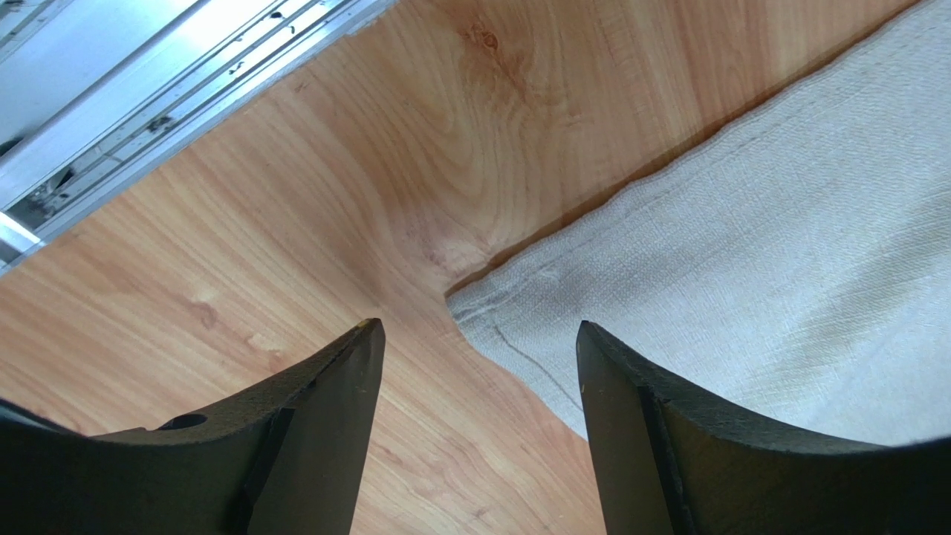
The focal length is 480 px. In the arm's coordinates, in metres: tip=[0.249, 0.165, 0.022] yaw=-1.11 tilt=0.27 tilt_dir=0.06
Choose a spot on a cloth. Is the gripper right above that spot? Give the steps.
Cloth: pixel (758, 264)
Going straight down, the gripper lands at: (476, 307)
Error right in the image ≈ 0.097 m
Error up in the image ≈ 0.010 m
Image right, in the arm's axes = (cos(yaw), sin(yaw)) = (cos(-1.11), sin(-1.11)) = (0.445, -0.896)
Image up, in the arm's axes = (-sin(yaw), cos(yaw)) = (0.896, 0.445)
Move = error right × image right + error up × image up = 0.097 × (0.445, -0.896) + 0.010 × (0.896, 0.445) = (0.052, -0.082) m
New position = tip + move = (0.249, 0.165) + (0.052, -0.082) = (0.301, 0.083) m
Length of the move = √(0.052² + (-0.082)²) = 0.097 m
Lined up (within 0.02 m)? 0.097 ≥ 0.02, so no
